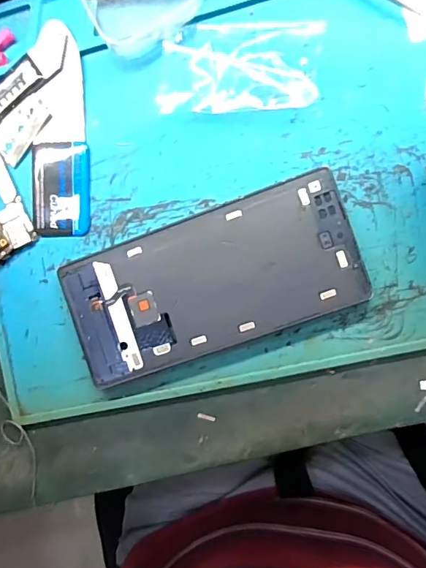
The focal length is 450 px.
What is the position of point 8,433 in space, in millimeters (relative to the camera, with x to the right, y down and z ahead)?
(-127, 93, 273)

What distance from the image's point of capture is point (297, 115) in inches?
10.35

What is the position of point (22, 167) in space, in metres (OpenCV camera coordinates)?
(-0.114, -0.069, 0.278)

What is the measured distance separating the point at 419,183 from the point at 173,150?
5.40 inches

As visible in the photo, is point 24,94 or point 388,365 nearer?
point 388,365

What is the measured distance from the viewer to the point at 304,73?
0.259 m

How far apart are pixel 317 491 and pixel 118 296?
11.27 inches

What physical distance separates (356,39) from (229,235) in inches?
4.90

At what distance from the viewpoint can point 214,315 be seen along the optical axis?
25.2 cm

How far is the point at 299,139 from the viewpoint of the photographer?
0.859ft

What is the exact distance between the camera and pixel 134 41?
0.885ft

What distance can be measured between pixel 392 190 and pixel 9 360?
0.244 meters

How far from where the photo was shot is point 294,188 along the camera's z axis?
0.252 meters

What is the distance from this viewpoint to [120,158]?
0.897 feet

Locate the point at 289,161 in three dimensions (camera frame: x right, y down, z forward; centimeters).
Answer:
(4.3, -6.8, 26.2)

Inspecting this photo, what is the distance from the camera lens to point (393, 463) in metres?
0.462

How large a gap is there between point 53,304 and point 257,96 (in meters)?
0.167

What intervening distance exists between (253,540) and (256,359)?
0.205 metres

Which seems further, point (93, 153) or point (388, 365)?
point (93, 153)

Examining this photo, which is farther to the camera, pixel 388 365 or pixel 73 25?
pixel 73 25

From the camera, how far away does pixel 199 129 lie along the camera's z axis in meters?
0.266
